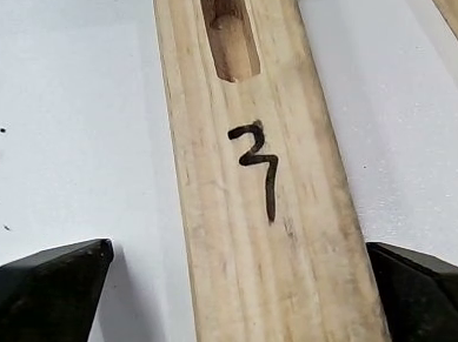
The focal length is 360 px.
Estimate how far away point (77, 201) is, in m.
0.107
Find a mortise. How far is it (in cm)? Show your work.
Pixel: (224, 7)
Edges: (207, 35), (249, 24)
Apparent size = √((249 - 207)² + (35 - 24)²) = 43 px
Physical size ≈ 1.2 cm
Distance from the camera = focal length × physical size / apparent size = 360 × 1.2 / 43 = 10.0 cm
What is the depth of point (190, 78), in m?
0.089
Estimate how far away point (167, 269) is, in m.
0.101
